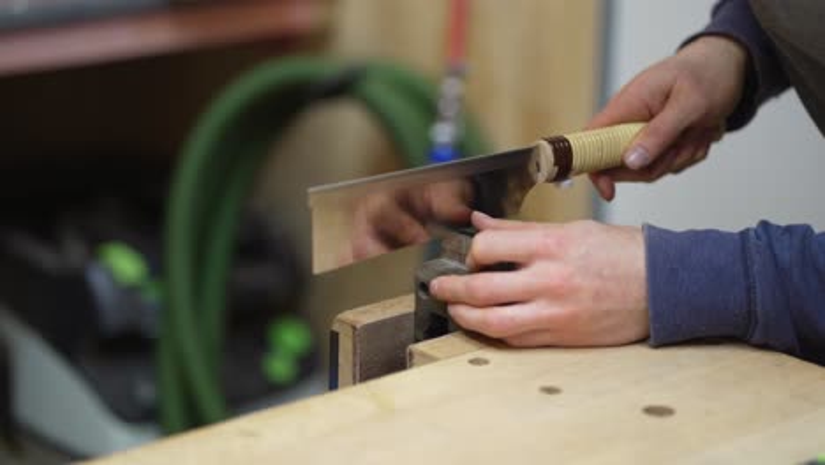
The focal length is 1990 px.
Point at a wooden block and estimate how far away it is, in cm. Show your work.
Position in the image: (371, 340)
Opposite edges: (330, 381), (413, 300)
Apparent size = sqrt((413 - 330)^2 + (381 - 300)^2) = 116 px
Actual size: about 9.1 cm
Depth = focal length * actual size / apparent size = 1990 * 9.1 / 116 = 156.1 cm
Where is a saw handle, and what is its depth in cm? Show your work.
Position in the image: (580, 152)
Opposite edges: (529, 168), (644, 125)
Apparent size = sqrt((644 - 529)^2 + (168 - 125)^2) = 123 px
Actual size: about 10.1 cm
Depth = focal length * actual size / apparent size = 1990 * 10.1 / 123 = 163.4 cm
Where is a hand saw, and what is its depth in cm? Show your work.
Position in the image: (446, 194)
Opposite edges: (312, 236), (644, 124)
Apparent size = sqrt((644 - 312)^2 + (236 - 124)^2) = 350 px
Actual size: about 27.5 cm
Depth = focal length * actual size / apparent size = 1990 * 27.5 / 350 = 156.4 cm
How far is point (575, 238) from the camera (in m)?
1.555
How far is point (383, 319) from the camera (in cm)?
156.1
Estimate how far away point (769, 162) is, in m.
1.967
